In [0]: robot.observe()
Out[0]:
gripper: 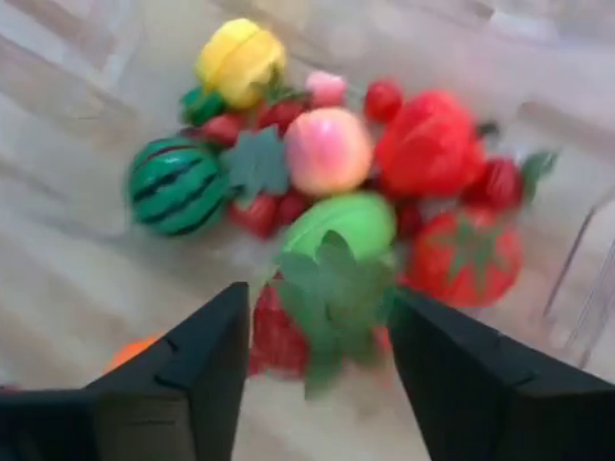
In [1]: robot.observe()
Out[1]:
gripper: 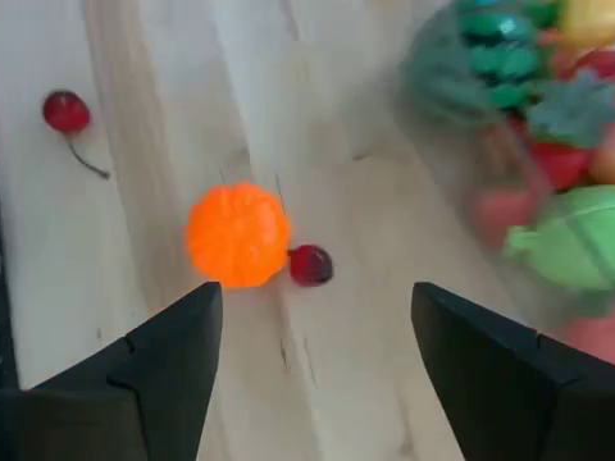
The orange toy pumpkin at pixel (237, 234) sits 19 centimeters from the camera.
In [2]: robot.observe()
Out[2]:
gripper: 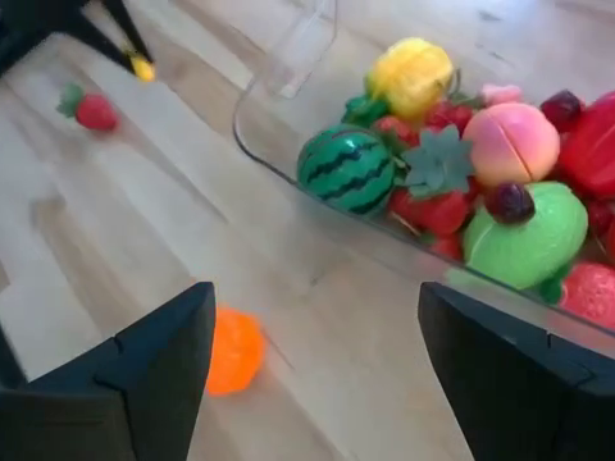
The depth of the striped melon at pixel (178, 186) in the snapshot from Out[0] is 23 centimeters.
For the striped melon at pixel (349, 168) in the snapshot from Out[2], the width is 6 centimeters.
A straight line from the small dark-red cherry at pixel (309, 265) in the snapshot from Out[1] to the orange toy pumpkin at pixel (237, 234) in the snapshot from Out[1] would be 4 centimeters long.
